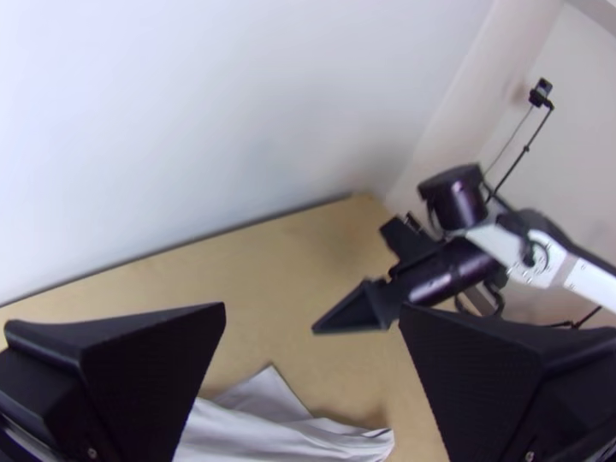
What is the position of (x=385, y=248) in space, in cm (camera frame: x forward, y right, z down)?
(69.1, 18.5, 4.2)

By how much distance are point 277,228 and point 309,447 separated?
434 millimetres

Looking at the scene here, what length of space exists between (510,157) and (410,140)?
1076 mm

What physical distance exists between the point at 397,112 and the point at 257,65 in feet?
1.48

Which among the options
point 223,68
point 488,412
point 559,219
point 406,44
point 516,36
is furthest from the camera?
point 559,219

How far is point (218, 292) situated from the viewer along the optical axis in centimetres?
48.0

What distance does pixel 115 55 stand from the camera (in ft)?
0.77

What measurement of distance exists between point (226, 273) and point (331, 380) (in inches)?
10.20

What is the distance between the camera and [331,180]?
2.466 ft

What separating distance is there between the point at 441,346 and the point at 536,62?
1928 millimetres

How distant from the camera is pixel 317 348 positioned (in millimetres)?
466

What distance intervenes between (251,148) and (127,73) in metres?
0.27

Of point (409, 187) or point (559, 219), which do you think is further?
point (559, 219)

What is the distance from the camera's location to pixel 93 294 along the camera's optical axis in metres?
0.39

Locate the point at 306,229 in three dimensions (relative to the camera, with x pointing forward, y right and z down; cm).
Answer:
(65.0, -0.3, -0.3)

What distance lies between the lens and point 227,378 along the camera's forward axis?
38.5cm

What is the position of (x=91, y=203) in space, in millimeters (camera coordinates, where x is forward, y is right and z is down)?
(351, -319, -42)

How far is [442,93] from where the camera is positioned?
77.1cm

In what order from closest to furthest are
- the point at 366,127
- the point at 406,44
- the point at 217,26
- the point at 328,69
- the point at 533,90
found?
the point at 217,26
the point at 328,69
the point at 406,44
the point at 366,127
the point at 533,90

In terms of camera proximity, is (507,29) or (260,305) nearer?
(260,305)

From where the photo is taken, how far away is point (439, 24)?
1.698 feet

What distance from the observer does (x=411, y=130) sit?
2.716 feet

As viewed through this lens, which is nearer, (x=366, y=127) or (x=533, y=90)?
(x=366, y=127)
